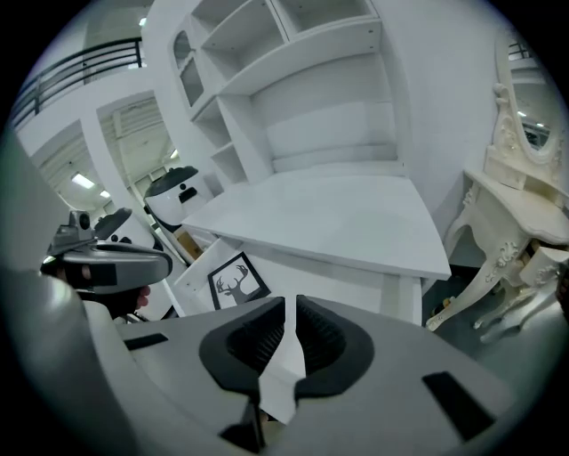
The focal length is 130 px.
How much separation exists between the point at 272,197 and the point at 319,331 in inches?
18.57

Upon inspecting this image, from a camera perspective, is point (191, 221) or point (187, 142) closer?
point (191, 221)

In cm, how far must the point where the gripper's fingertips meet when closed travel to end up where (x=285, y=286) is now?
24.8

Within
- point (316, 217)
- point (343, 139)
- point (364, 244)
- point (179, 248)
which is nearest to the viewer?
point (364, 244)

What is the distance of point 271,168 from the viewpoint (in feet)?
2.75

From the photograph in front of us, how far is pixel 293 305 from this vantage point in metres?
0.29

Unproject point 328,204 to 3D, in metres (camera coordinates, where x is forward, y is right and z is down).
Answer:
(0.344, 0.114, -0.069)

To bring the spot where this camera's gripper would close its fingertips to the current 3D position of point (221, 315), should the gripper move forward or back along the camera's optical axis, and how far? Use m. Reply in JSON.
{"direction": "back", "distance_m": 0.038}

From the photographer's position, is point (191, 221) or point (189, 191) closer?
point (191, 221)

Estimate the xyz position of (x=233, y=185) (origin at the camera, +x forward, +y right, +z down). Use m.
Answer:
(0.891, -0.371, -0.316)

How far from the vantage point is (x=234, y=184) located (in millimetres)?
895

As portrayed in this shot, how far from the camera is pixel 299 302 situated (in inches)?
3.92

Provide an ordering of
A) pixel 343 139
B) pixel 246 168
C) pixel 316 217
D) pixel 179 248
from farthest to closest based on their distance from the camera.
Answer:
pixel 179 248 → pixel 246 168 → pixel 343 139 → pixel 316 217

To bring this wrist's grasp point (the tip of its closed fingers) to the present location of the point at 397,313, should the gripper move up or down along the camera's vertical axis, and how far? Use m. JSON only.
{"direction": "down", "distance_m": 0.114}

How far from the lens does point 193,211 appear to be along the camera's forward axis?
105.9 centimetres

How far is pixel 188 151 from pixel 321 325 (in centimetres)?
200.1

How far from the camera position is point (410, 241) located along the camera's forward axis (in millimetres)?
179

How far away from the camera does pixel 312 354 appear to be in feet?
0.25

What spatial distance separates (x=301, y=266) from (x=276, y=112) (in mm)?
817

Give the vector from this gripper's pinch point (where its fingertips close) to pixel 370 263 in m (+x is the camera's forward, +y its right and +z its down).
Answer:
(0.073, 0.135, -0.003)

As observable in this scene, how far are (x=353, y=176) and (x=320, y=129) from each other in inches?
13.67

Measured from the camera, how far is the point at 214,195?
1520 mm

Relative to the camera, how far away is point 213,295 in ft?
1.16

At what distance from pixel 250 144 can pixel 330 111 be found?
1.486 feet

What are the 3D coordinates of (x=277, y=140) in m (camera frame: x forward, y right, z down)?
(0.728, -0.047, -0.550)

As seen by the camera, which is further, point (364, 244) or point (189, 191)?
point (189, 191)

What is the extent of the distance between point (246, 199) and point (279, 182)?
18.9cm
